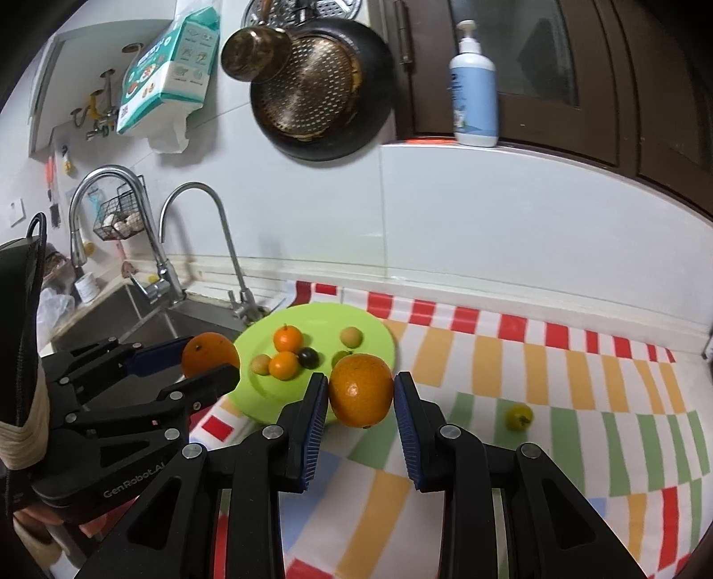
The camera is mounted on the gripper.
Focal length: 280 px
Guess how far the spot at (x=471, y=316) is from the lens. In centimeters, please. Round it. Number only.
38

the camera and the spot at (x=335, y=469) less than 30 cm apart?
Yes.

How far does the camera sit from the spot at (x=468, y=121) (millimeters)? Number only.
268

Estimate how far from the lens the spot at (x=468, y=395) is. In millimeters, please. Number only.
280

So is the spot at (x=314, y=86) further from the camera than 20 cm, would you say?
Yes.

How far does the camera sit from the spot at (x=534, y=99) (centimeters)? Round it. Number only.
25

